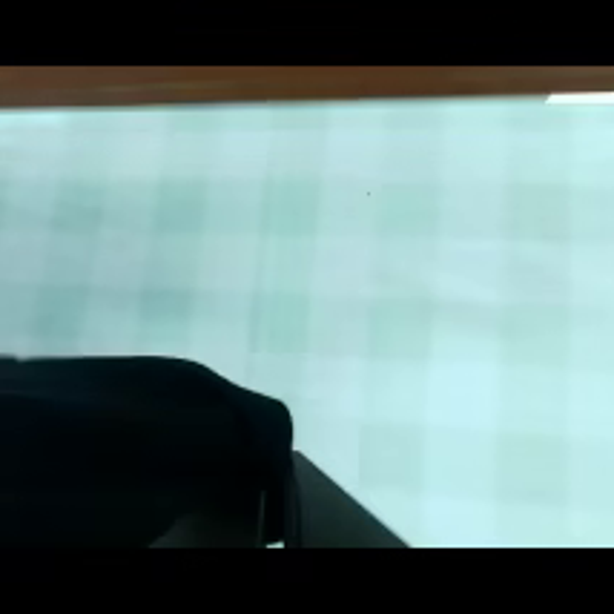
measured distance the surface at (403, 233) to the surface at (391, 124): 0.08 metres
the surface at (368, 205)/the surface at (446, 523) farther from lens: The surface at (368, 205)
farther from camera (the surface at (64, 110) vs the surface at (403, 233)): The surface at (64, 110)
3D distance between the surface at (515, 337) and the surface at (446, 523): 0.12 metres
depth of the surface at (515, 337): 0.41 metres
the surface at (319, 190) distance from viewpoint: 0.46 metres
